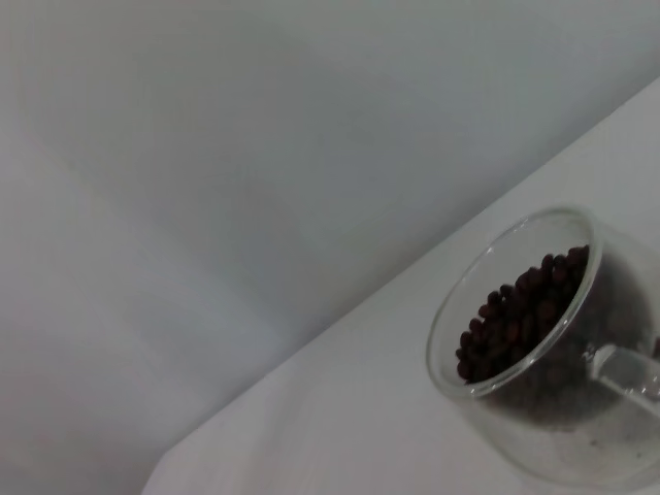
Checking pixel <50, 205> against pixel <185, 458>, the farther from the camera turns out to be pixel <185, 458>.
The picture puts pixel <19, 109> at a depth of 0.571 metres.
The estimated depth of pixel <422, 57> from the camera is 0.464 metres.
